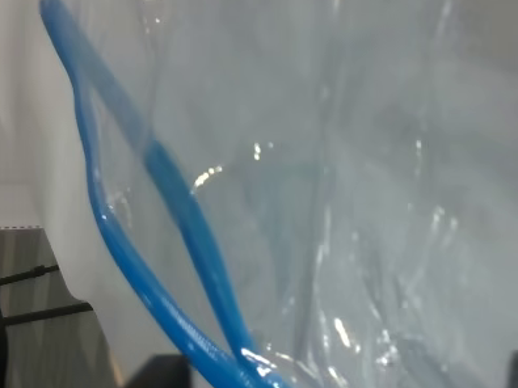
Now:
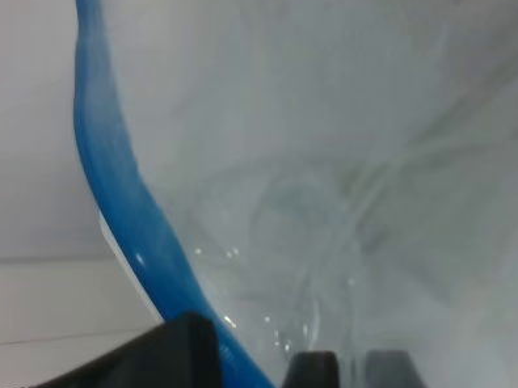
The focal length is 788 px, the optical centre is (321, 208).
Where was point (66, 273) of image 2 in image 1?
out of view
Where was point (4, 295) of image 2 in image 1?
out of view
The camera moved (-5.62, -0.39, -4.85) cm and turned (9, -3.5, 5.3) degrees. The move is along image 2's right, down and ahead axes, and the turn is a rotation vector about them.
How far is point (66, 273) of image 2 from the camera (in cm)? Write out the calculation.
Same point in image 1: out of view, so can't triangulate
Depth ≈ 93.3 cm
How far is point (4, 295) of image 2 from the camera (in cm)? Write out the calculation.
Same point in image 1: out of view, so can't triangulate
Depth ≈ 90.4 cm
